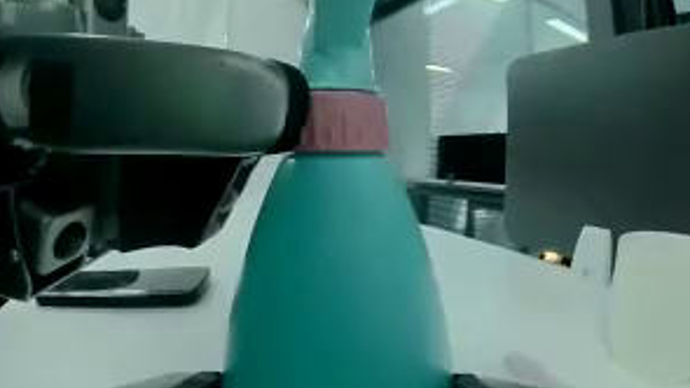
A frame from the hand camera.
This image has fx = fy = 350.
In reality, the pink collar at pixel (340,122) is 2.0 centimeters wide.
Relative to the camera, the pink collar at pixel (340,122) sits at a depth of 8.1 centimeters.
